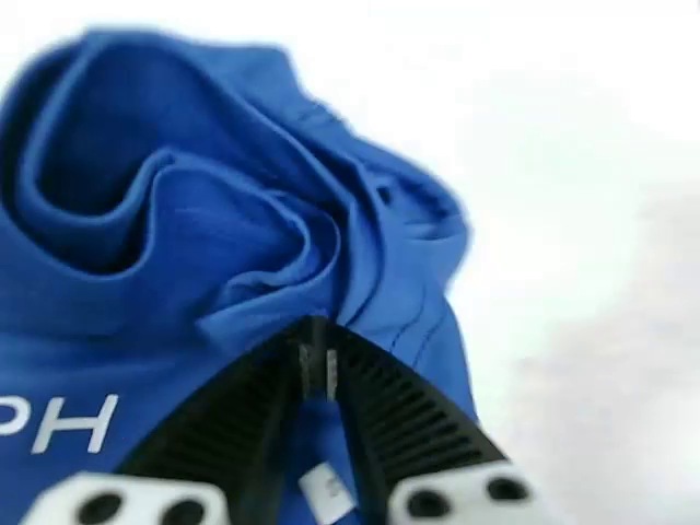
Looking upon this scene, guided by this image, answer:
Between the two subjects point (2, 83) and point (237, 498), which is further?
point (2, 83)

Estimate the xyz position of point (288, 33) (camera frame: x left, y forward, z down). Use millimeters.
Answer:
(17, 136, -63)

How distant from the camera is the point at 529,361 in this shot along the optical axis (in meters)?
0.163

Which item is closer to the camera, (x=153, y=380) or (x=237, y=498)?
(x=237, y=498)

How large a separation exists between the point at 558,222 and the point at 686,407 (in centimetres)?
8.0

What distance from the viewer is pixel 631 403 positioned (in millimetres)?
166

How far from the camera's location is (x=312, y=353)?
0.398 ft

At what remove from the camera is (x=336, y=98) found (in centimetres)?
14.1

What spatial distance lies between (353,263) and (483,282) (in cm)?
4.6

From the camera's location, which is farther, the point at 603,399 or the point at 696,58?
the point at 603,399

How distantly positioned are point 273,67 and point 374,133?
0.033m

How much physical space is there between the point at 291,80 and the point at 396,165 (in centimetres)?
3.7

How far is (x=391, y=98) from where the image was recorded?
14.0cm

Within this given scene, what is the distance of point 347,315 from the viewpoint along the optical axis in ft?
0.451

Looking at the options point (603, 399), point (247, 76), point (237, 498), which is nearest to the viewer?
point (237, 498)

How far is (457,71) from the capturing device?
13.7cm

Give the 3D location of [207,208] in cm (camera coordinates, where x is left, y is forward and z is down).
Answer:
(3.8, 13.3, -1.5)

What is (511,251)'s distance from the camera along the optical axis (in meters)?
0.152

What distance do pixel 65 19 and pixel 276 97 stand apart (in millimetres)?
65

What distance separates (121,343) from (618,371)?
155 mm

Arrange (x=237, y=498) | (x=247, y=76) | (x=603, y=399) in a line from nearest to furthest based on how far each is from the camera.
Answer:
(x=237, y=498) → (x=247, y=76) → (x=603, y=399)

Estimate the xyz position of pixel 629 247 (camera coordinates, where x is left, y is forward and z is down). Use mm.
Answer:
(-85, 150, -4)

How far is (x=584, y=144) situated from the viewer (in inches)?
5.57
